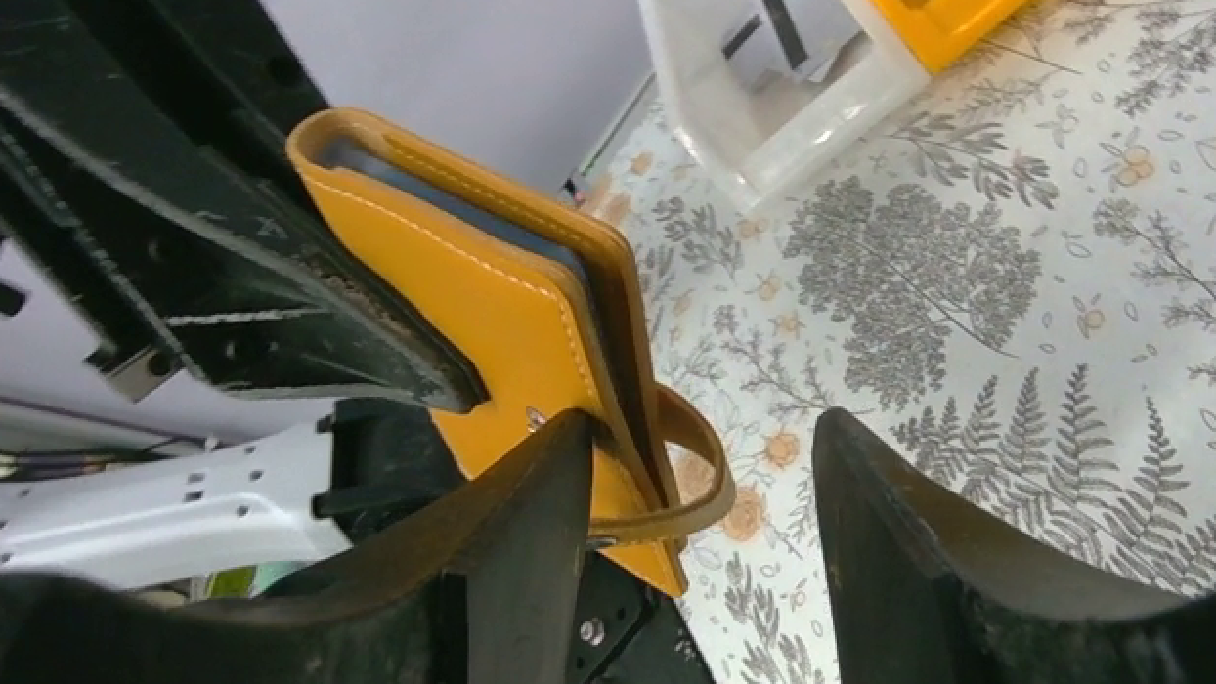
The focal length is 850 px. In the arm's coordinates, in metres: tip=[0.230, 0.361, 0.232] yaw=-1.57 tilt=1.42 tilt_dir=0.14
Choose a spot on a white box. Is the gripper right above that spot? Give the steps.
White box: at (759, 38)
Going straight down, the gripper lands at: (701, 424)
Offset right in the picture ~ -0.143 m, ignoring height (the point only appears right of the landing spot because of the viewpoint)
Offset up in the picture ~ 0.349 m
Picture right, in the arm's axes = (cos(yaw), sin(yaw)) = (cos(-1.57), sin(-1.57)) = (0.001, -1.000)
Picture up, in the arm's axes = (-sin(yaw), cos(yaw)) = (1.000, 0.001)
Move = offset right * picture right + offset up * picture up = -0.143 * (0.001, -1.000) + 0.349 * (1.000, 0.001) = (0.349, 0.143) m
Goal = tip + move = (0.230, 0.361) + (0.349, 0.143) = (0.579, 0.504) m
Length of the move = sqrt(0.349**2 + 0.143**2) = 0.377 m
Lined up (within 0.02 m)? 0.377 >= 0.02, so no
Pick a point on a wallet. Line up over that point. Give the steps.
Wallet: at (505, 331)
Going straight down, the gripper lands at: (701, 424)
Offset right in the picture ~ -0.017 m
Offset up in the picture ~ 0.013 m
Picture right, in the arm's axes = (cos(yaw), sin(yaw)) = (cos(-1.57), sin(-1.57)) = (0.001, -1.000)
Picture up, in the arm's axes = (-sin(yaw), cos(yaw)) = (1.000, 0.001)
Move = offset right * picture right + offset up * picture up = -0.017 * (0.001, -1.000) + 0.013 * (1.000, 0.001) = (0.013, 0.017) m
Goal = tip + move = (0.230, 0.361) + (0.013, 0.017) = (0.243, 0.378) m
Length of the move = sqrt(0.013**2 + 0.017**2) = 0.021 m
Lined up to begin with (within 0.02 m)? 0.021 >= 0.02, so no
